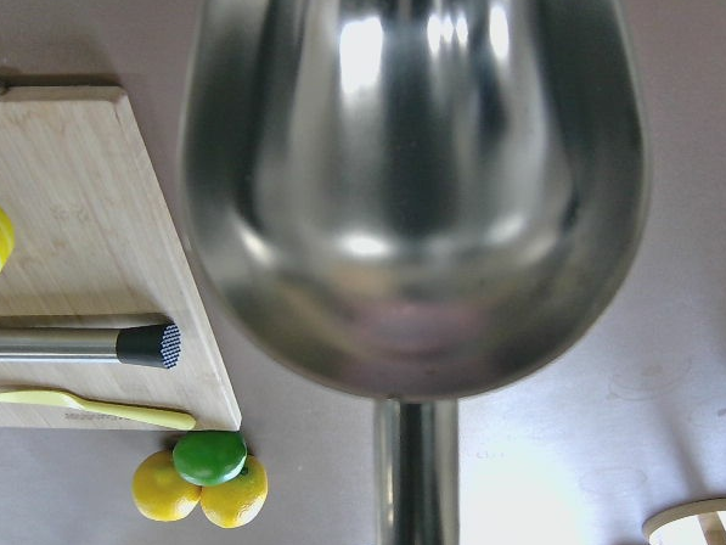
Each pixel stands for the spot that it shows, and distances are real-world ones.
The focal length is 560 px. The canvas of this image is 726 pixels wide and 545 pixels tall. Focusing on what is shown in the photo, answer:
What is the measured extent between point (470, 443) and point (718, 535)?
0.35 m

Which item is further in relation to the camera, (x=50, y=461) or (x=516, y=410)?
(x=50, y=461)

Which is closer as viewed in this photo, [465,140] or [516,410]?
[465,140]

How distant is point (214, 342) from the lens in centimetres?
43.5

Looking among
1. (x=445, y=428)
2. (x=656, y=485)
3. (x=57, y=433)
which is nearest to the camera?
(x=445, y=428)

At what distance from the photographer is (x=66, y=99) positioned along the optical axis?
278 millimetres

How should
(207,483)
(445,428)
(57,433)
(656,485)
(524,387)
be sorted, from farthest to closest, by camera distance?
(656,485)
(57,433)
(207,483)
(524,387)
(445,428)

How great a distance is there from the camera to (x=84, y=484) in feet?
2.11

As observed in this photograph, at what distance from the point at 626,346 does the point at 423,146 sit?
1.256ft

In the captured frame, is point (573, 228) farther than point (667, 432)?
No

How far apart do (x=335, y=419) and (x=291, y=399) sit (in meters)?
0.05

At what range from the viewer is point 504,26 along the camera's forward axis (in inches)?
4.52

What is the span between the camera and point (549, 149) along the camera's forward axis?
0.12m

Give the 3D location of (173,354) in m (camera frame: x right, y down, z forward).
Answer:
(-0.134, 0.058, 0.396)

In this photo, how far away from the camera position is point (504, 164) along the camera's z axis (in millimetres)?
111

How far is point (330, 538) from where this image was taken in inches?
29.14

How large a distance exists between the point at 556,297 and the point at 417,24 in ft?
0.26

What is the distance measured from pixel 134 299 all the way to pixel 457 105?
1.078 feet

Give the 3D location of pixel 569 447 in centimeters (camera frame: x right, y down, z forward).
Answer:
(20.0, 16.9, 54.4)

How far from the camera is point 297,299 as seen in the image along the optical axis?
0.10m

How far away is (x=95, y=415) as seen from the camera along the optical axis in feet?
1.63

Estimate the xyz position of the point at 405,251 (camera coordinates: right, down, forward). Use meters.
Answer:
(0.008, -0.004, 0.100)

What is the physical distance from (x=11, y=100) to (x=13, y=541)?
2.533ft
